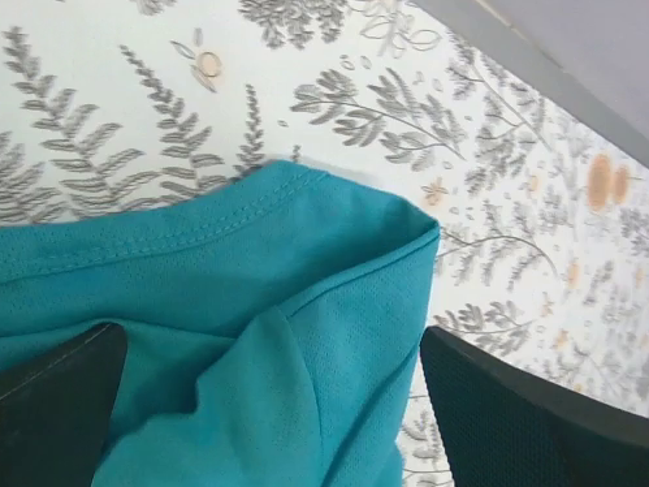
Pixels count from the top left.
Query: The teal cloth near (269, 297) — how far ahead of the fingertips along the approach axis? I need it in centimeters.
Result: 2.7
